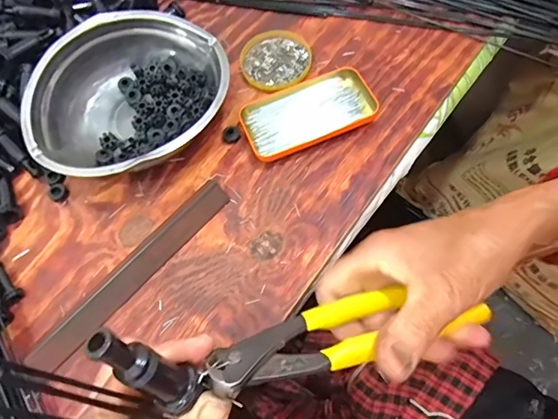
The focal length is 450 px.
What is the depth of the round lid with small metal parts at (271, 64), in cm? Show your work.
Edge pixels: (239, 59), (312, 59)
Actual size across the view ≈ 8.6 cm
Size in pixels = 312 - 239 = 73 px
Distance = focal length × actual size / size in pixels = 450 × 8.6 / 73 = 53.0 cm
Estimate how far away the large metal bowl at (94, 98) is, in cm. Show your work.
Edge pixels: (23, 94), (226, 94)
Actual size across the view ≈ 21.9 cm
Size in pixels = 226 - 23 = 203 px
Distance = focal length × actual size / size in pixels = 450 × 21.9 / 203 = 48.5 cm
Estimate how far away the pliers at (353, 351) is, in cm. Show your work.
Edge pixels: (214, 393), (485, 303)
Actual size across the view ≈ 16.0 cm
Size in pixels = √((485 - 214)² + (393 - 303)²) = 286 px
Distance = focal length × actual size / size in pixels = 450 × 16.0 / 286 = 25.2 cm
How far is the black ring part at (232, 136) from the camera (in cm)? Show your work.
Edge pixels: (222, 135), (241, 134)
Actual size across the view ≈ 2.1 cm
Size in pixels = √((241 - 222)² + (135 - 134)²) = 19 px
Distance = focal length × actual size / size in pixels = 450 × 2.1 / 19 = 49.7 cm
